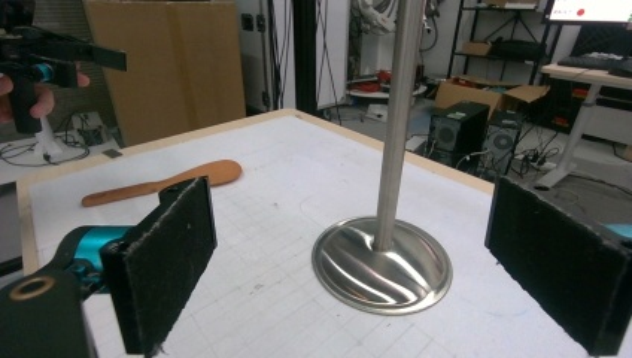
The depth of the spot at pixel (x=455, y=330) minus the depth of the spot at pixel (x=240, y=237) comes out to -4.3 in.
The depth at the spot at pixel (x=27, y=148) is 82.5 in.
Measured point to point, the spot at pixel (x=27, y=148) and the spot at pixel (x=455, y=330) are 107.1 in apart.
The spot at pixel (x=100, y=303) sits 11.7 in from the camera.
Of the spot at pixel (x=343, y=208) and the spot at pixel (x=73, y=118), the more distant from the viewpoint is the spot at pixel (x=73, y=118).
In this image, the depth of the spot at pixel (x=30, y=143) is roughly 84.9 in.
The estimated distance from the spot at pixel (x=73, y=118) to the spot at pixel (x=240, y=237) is 90.5 in.
